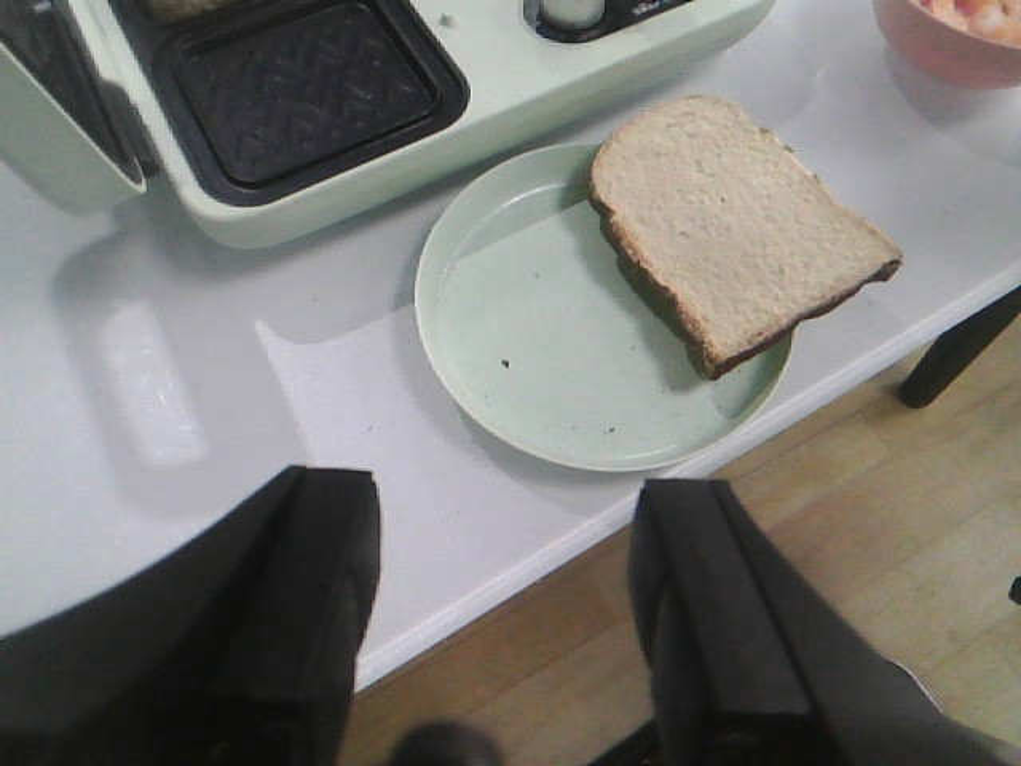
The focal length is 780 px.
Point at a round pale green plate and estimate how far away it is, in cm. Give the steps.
Location: (547, 350)
Opposite edges: (452, 203), (702, 449)
Size in pixels = √((702 - 452)² + (449 - 203)²) = 351 px
True size ≈ 17.5 cm
Distance = focal length × true size / size in pixels = 780 × 17.5 / 351 = 38.9 cm
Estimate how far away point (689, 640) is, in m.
0.083
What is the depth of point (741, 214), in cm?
38.8
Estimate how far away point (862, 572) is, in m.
1.127
